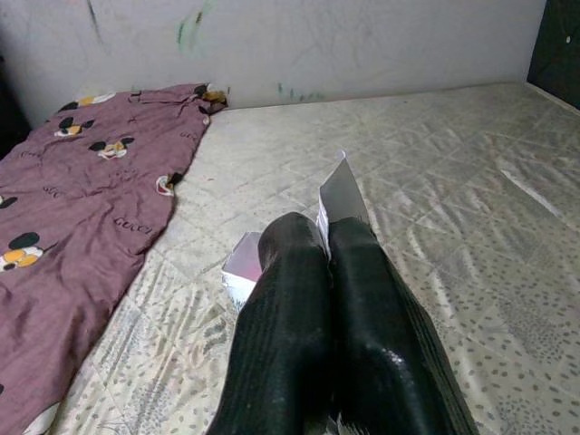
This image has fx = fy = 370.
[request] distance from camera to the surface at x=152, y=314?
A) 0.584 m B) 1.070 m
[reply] A
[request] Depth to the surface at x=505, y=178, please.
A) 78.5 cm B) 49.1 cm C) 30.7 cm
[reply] A
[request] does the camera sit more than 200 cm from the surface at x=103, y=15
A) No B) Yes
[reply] A
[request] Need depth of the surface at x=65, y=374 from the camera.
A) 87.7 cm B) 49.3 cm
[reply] B
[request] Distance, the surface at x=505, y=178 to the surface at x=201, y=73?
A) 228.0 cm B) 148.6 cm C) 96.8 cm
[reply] C
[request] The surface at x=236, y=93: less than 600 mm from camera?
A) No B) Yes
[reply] A
